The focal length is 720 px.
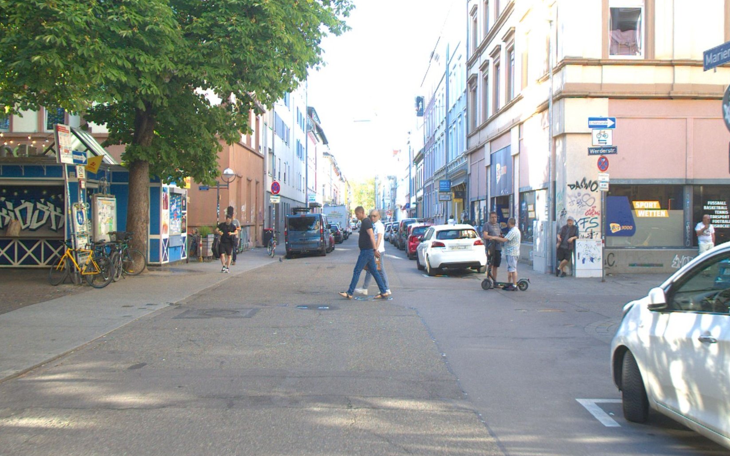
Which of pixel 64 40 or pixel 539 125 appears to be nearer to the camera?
pixel 64 40

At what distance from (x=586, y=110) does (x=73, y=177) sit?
14.7 m

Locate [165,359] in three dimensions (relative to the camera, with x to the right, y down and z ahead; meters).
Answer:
(-2.27, 1.43, 8.22)

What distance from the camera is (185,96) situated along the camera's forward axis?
62.0 feet

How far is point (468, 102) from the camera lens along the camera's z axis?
127ft

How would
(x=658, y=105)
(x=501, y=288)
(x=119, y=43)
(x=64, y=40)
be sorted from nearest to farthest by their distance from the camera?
(x=64, y=40) < (x=119, y=43) < (x=501, y=288) < (x=658, y=105)

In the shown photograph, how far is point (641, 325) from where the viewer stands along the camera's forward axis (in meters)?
5.65

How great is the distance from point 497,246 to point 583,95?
597 centimetres

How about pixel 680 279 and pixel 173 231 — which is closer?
pixel 680 279

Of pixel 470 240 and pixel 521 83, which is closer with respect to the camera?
pixel 470 240

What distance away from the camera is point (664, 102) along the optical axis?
20.5 m

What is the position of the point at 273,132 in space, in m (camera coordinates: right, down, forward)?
(-6.00, -5.96, 46.99)

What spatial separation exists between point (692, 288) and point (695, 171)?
17.2 metres

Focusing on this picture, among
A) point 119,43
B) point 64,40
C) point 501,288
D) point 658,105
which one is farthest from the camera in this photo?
point 658,105

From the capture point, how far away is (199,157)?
21.2 metres

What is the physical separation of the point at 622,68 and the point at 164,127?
1331cm

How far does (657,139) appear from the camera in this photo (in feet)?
66.3

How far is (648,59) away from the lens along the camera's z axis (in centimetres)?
2035

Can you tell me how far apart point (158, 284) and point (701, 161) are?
15309mm

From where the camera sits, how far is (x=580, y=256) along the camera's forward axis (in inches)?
793

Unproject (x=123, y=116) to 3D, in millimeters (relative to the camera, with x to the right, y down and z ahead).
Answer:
(-7059, -3112, 21022)

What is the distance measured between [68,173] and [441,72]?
41007 mm

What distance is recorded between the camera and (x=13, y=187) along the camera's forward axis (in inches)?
814
